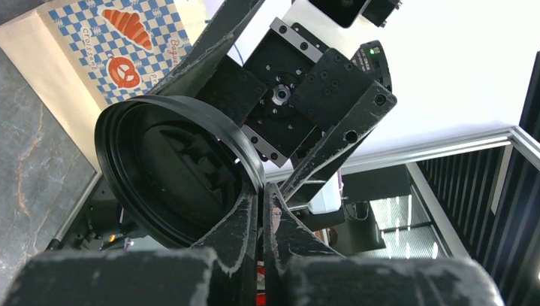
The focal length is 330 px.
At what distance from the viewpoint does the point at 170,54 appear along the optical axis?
0.462 m

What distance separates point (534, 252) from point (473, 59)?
283.2 cm

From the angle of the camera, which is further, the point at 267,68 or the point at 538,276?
the point at 538,276

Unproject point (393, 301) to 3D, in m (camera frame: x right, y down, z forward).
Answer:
(0.011, 0.014, 0.031)

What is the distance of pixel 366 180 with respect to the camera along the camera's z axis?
1.175 metres

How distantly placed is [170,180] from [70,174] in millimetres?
480

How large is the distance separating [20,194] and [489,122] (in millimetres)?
985

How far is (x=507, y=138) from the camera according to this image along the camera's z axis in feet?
2.724

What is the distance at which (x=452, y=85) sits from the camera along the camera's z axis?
2.500ft

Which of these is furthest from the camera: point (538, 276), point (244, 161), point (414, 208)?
point (414, 208)

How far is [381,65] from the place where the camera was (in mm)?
293

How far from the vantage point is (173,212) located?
0.176 meters

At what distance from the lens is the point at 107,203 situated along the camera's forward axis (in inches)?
22.18

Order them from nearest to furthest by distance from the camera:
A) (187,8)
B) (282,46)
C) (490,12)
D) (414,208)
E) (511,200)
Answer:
(282,46) → (187,8) → (490,12) → (511,200) → (414,208)

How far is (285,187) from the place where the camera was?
18.6cm

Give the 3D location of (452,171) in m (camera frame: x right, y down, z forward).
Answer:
(2.290, 0.224, 4.099)

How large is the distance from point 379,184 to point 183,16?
960mm

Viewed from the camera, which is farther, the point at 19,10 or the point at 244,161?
the point at 19,10

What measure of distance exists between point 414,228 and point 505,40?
4.201m

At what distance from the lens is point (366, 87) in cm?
23.1

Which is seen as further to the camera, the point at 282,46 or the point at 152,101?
the point at 282,46

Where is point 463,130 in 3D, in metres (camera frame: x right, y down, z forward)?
(0.496, -0.058, 0.836)

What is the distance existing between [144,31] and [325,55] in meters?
0.318
